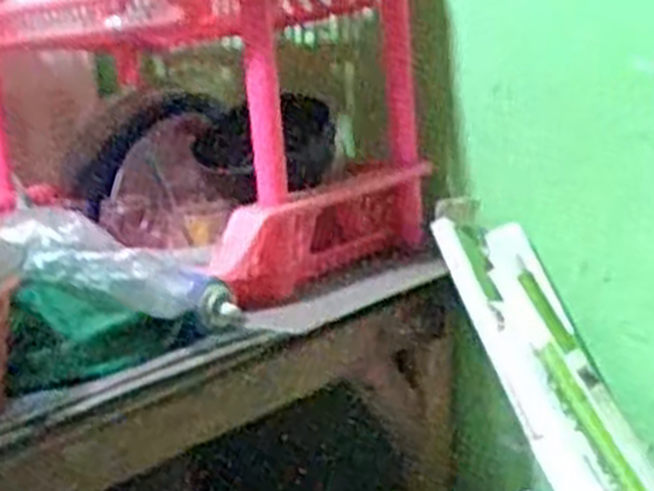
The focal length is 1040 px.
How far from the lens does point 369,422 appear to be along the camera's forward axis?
1078mm

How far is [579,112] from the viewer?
3.400 feet

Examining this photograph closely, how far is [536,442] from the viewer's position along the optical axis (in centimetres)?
98.2

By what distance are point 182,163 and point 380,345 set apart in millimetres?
272

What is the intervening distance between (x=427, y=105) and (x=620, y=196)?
21.9 cm

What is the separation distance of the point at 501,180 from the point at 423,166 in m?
0.088

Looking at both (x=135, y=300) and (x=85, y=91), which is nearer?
(x=135, y=300)

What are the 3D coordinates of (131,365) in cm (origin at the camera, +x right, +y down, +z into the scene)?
(-15.6, 9.5, 82.1)

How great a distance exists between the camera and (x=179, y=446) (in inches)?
35.01

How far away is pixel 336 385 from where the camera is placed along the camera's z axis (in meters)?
1.031

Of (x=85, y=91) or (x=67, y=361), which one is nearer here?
(x=67, y=361)

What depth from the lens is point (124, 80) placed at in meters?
1.226

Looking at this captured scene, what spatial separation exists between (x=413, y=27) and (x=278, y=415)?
423 millimetres

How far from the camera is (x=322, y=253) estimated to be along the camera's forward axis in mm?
1035

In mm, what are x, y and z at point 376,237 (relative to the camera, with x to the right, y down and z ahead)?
(52, -8, 1101)

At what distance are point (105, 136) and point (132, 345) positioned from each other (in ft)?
1.248

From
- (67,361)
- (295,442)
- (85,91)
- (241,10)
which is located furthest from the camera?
(85,91)

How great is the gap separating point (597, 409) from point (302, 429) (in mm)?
280

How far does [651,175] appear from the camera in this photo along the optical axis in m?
1.019

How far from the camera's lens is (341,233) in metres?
1.050

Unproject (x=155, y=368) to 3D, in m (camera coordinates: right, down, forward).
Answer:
(-0.137, 0.098, 0.824)

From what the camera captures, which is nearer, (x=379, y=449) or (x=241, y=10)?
(x=241, y=10)

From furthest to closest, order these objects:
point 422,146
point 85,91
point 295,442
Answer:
point 85,91, point 422,146, point 295,442
